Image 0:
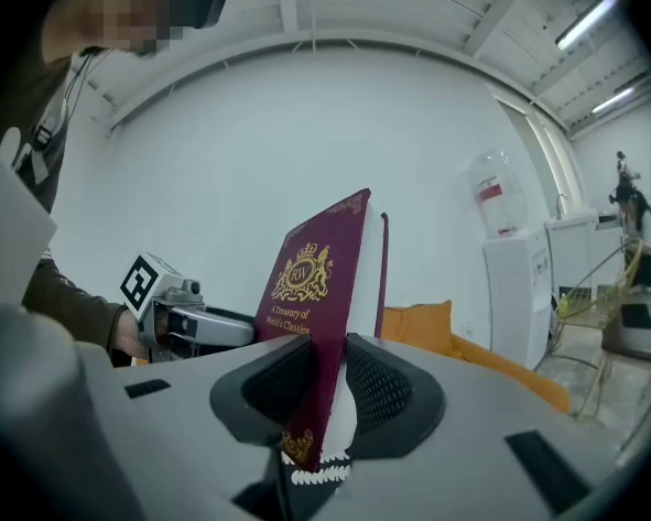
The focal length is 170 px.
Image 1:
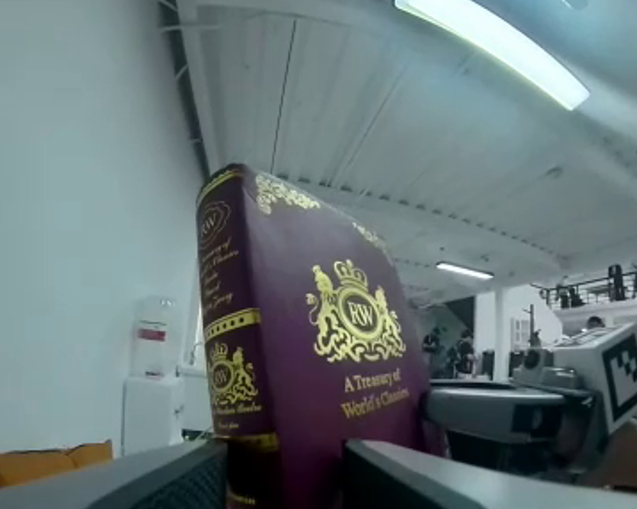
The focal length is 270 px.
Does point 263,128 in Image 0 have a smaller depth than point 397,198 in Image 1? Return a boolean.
true
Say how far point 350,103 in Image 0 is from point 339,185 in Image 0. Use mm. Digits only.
604
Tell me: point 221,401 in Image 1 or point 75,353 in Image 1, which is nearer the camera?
point 221,401 in Image 1
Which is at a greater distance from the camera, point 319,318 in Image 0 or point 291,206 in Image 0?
point 291,206 in Image 0
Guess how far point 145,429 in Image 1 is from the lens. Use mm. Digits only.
1040
